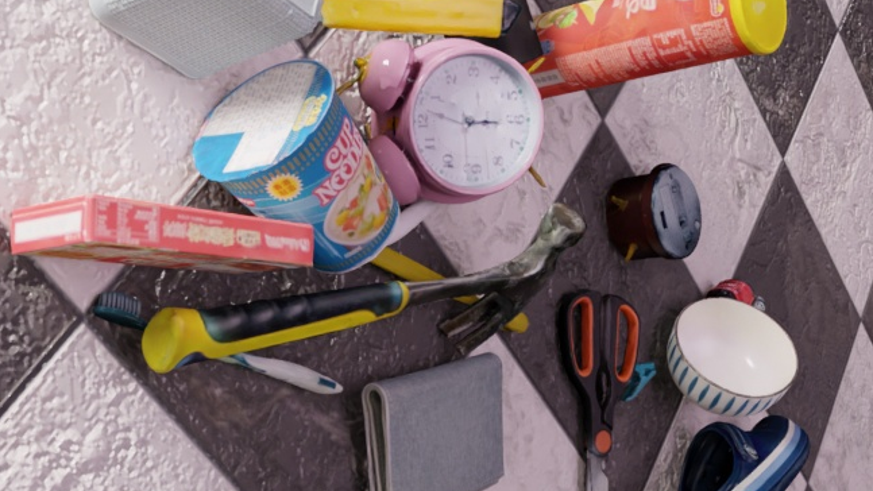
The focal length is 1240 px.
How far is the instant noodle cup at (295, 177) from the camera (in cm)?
76.4
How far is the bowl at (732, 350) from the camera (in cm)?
113.0
